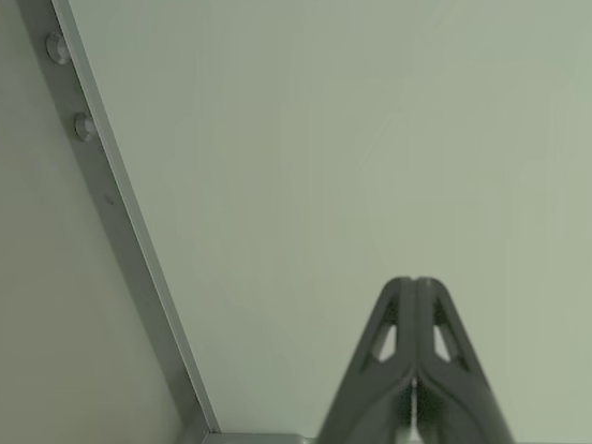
- Determine whether the spot at pixel (179, 172) is located at a distance greater than 100cm from the camera.
A: Yes
B: No
- B
- Determine whether the spot at pixel (26, 299) is located at a distance greater than 50cm from the camera.
A: Yes
B: No
- A
- Determine whether the spot at pixel (132, 370) is located at a distance greater than 50cm from the camera.
A: Yes
B: No
- A
- Determine whether the spot at pixel (307, 194) is located at a distance greater than 29cm from the camera.
A: No
B: Yes
- B
- Determine whether the spot at pixel (40, 418) is located at a distance greater than 100cm from the camera.
A: Yes
B: No
- B
